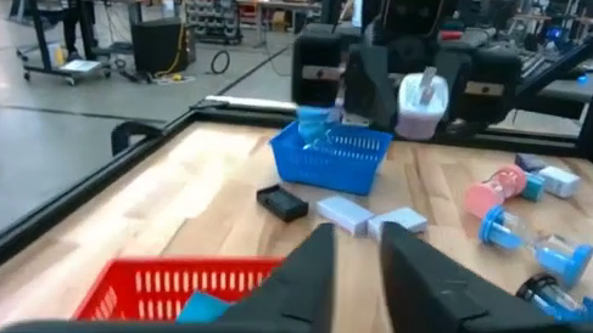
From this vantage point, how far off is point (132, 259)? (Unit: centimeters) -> roughly 30.2 cm
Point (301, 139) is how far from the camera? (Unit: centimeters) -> roughly 57.7 cm
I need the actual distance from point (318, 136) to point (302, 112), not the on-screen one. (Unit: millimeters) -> roughly 39 mm
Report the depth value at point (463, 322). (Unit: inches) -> roughly 2.2 in
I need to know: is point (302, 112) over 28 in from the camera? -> no
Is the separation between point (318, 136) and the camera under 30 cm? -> no
